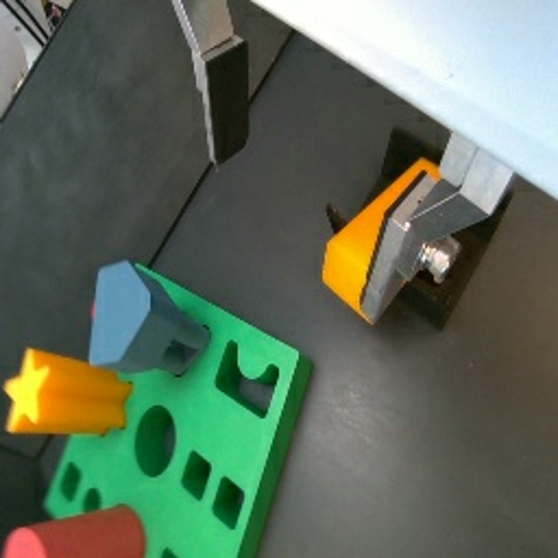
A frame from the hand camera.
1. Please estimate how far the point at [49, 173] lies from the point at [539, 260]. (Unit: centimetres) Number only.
54
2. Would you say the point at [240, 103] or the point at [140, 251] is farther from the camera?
point at [140, 251]
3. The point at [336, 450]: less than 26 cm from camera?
no
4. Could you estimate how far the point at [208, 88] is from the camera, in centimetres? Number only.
14
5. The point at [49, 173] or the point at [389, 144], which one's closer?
point at [389, 144]
